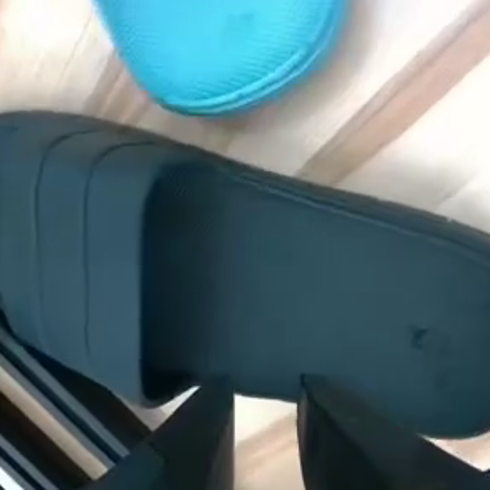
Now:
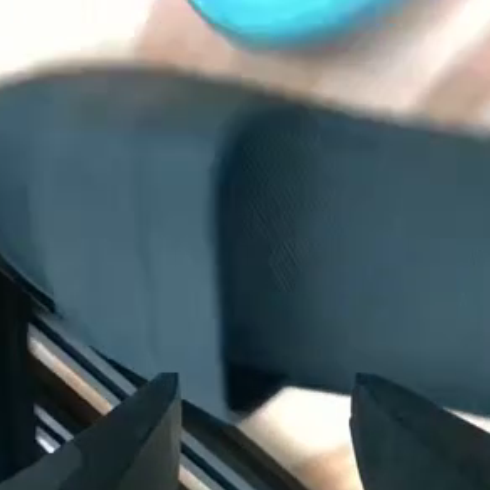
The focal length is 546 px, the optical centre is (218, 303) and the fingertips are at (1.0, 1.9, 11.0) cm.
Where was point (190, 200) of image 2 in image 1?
[126, 222]
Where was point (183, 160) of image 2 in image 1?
[121, 195]
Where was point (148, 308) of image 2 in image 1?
[88, 309]
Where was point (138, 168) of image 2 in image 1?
[88, 196]
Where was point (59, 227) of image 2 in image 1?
[19, 239]
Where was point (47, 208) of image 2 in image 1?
[10, 223]
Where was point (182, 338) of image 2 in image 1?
[110, 338]
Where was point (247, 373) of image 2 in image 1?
[157, 371]
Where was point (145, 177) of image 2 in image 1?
[93, 203]
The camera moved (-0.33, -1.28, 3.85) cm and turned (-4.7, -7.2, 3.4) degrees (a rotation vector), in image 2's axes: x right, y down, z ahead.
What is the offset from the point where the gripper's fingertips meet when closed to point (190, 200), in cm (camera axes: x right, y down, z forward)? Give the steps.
Same point in image 1: (126, 222)
Lens distortion: small
Corrected for the turn = (126, 222) rotated by (4.7, 7.2, -3.4) degrees = (189, 181)
Parallax in y = 181 - 200 = -19 px
Pixels from centre = 181 - 303 = -122 px
Depth = (focal length * move down - pixels from centre * move ahead) / parallax = (546 * (-1.28) - (-122) * 3.85) / (-19) = (-698.88 - (-469.7)) / (-19) = -229.18 / (-19) = 12.1 cm
Right of the camera = (x - centre x) * depth / focal length = (190 - 218) * 12.1 / 546 = -0.6 cm
Down from the camera = (y - centre y) * depth / focal length = (200 - 303) * 12.1 / 546 = -2.3 cm
Offset = (right, down, depth) - fingertips = (-0.6, -2.3, 12.1) - (1.0, 1.9, 11.0) = (-1.6, -4.2, 1.1) cm
Between the fingers? no
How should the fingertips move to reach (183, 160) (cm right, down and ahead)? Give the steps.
Same point in image 1: (121, 195)
Lens distortion: small
Corrected for the turn = (121, 195) rotated by (4.7, 7.2, -3.4) degrees = (182, 154)
Parallax in y = 154 - 160 = -6 px, too small to triangulate
Depth ≈ 11.9 cm
Right of the camera = (x - centre x) * depth / focal length = (183 - 218) * 11.9 / 546 = -0.8 cm
Down from the camera = (y - centre y) * depth / focal length = (160 - 303) * 11.9 / 546 = -3.1 cm
Offset = (right, down, depth) - fingertips = (-0.8, -3.1, 11.9) - (1.0, 1.9, 11.0) = (-1.8, -5.0, 0.9) cm
Between the fingers? no
